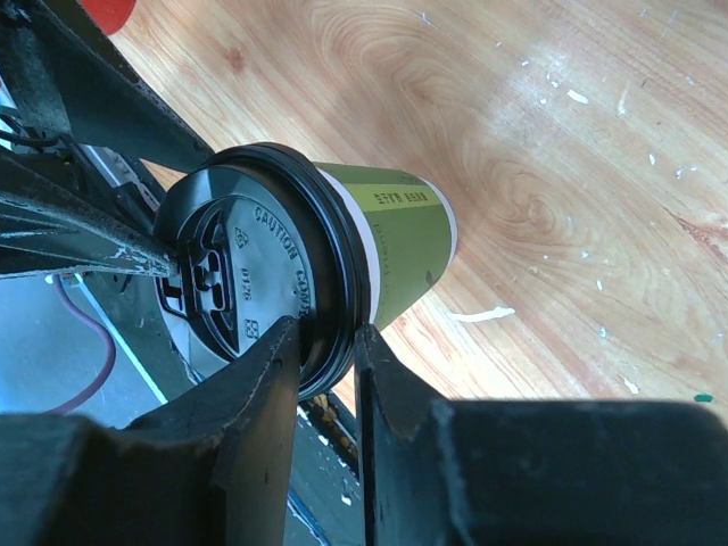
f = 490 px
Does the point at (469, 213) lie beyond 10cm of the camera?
yes

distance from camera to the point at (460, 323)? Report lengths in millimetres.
252mm

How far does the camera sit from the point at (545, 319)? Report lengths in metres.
0.228m

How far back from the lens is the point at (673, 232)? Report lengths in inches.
7.6in

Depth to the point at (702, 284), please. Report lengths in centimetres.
19.3cm

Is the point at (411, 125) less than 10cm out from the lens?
no

